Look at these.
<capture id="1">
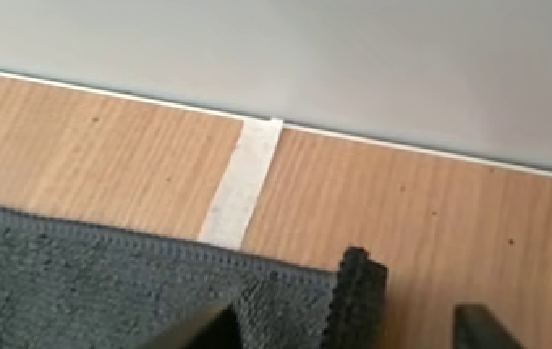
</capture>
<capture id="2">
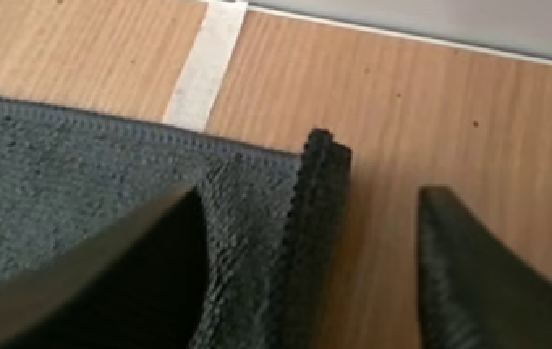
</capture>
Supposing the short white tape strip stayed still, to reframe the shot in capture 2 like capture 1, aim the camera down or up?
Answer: Up.
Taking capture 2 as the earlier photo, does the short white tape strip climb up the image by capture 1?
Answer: No.
